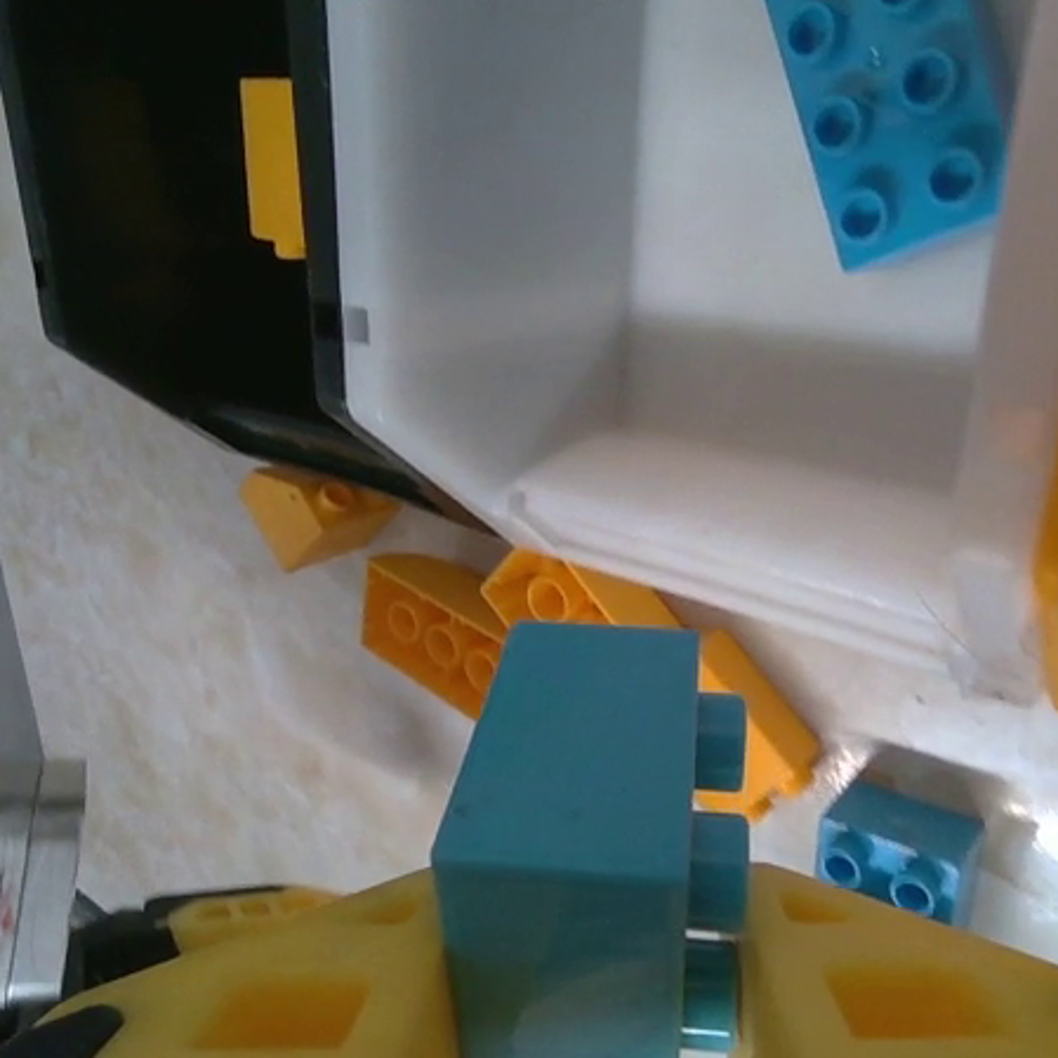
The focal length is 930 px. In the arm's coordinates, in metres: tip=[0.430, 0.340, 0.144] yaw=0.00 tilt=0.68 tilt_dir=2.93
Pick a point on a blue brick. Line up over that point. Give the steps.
Blue brick: at (901, 849)
Going straight down, the gripper lands at: (600, 909)
Error right in the picture ~ -0.005 m (measured parallel to the ground, though from here the point appears right of the landing spot)
Error up in the picture ~ -0.059 m (measured parallel to the ground, though from here the point appears above the landing spot)
Picture right, in the arm's axes = (cos(yaw), sin(yaw)) = (cos(0.00), sin(0.00)) = (1.000, 0.000)
Picture up, in the arm's axes = (-sin(yaw), cos(yaw)) = (0.000, 1.000)
Move = error right * picture right + error up * picture up = -0.005 * (1.000, 0.000) + (-0.059) * (0.000, 1.000) = (-0.005, -0.059) m
Target = tip + move = (0.430, 0.340) + (-0.005, -0.059) = (0.425, 0.281) m
Distance to move = sqrt((-0.005)**2 + (-0.059)**2) = 0.059 m
Already lined up (within 0.02 m)? 0.059 >= 0.02, so no
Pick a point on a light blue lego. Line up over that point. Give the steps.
Light blue lego: at (580, 865)
Going straight down, the gripper lands at: (600, 909)
Error right in the picture ~ 0.010 m (measured parallel to the ground, though from here the point appears left of the landing spot)
Error up in the picture ~ 0.018 m
Picture right, in the arm's axes = (cos(yaw), sin(yaw)) = (cos(0.00), sin(0.00)) = (1.000, 0.000)
Picture up, in the arm's axes = (-sin(yaw), cos(yaw)) = (0.000, 1.000)
Move = error right * picture right + error up * picture up = 0.010 * (1.000, 0.000) + 0.018 * (0.000, 1.000) = (0.010, 0.018) m
Target = tip + move = (0.430, 0.340) + (0.010, 0.018) = (0.440, 0.358) m
Distance to move = sqrt(0.010**2 + 0.018**2) = 0.021 m
Already lined up (within 0.02 m)? 0.021 >= 0.02, so no
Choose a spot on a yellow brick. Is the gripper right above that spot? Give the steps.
Yellow brick: at (314, 519)
Going straight down, the gripper lands at: (600, 909)
Error right in the picture ~ -0.179 m
Error up in the picture ~ -0.011 m (measured parallel to the ground, though from here the point appears above the landing spot)
Picture right, in the arm's axes = (cos(yaw), sin(yaw)) = (cos(0.00), sin(0.00)) = (1.000, 0.000)
Picture up, in the arm's axes = (-sin(yaw), cos(yaw)) = (0.000, 1.000)
Move = error right * picture right + error up * picture up = -0.179 * (1.000, 0.000) + (-0.011) * (0.000, 1.000) = (-0.179, -0.011) m
Target = tip + move = (0.430, 0.340) + (-0.179, -0.011) = (0.251, 0.329) m
Distance to move = sqrt((-0.179)**2 + (-0.011)**2) = 0.179 m
Lined up (within 0.02 m)? 0.179 >= 0.02, so no
